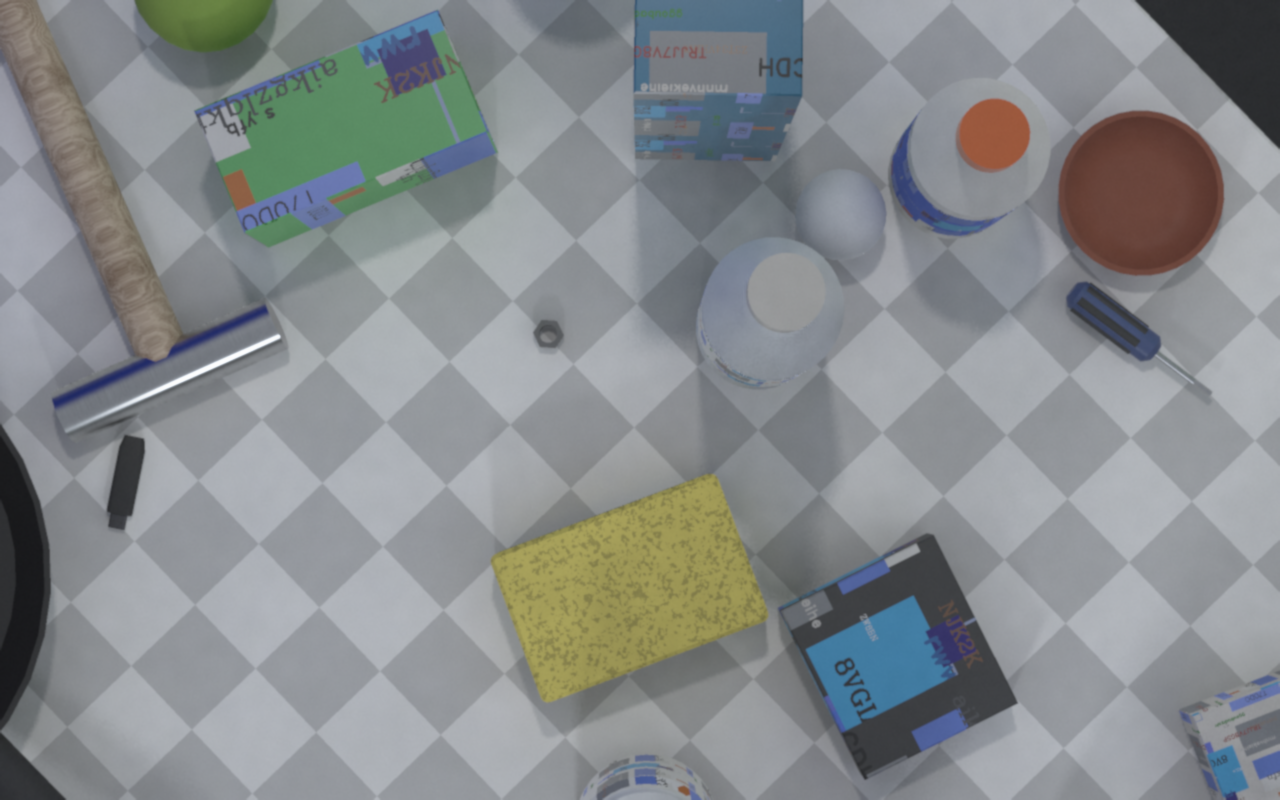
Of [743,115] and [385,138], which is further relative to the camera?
[385,138]

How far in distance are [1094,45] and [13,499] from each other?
21.99 inches

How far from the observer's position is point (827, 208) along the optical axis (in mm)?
1126

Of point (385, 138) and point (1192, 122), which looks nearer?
point (385, 138)

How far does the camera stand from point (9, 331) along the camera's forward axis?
1.166 m

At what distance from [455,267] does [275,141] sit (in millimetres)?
116

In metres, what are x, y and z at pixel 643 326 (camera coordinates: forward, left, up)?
(1.166, -0.002, 0.035)

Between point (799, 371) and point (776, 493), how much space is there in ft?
0.492

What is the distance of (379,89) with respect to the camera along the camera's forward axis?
3.603 ft

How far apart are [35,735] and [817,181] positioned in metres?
0.456

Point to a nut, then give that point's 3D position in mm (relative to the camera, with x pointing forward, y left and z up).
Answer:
(555,326), at (1159, 40, 35)

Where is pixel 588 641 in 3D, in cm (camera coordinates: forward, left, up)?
(112.4, 2.4, -11.2)

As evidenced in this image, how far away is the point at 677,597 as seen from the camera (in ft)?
3.689

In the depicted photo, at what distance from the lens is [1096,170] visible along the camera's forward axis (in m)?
1.164

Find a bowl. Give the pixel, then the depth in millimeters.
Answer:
[1141,193], 1163 millimeters

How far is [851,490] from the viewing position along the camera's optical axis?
1.163 metres

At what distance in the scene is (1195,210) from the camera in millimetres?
1160

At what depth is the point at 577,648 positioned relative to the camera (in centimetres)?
112.4
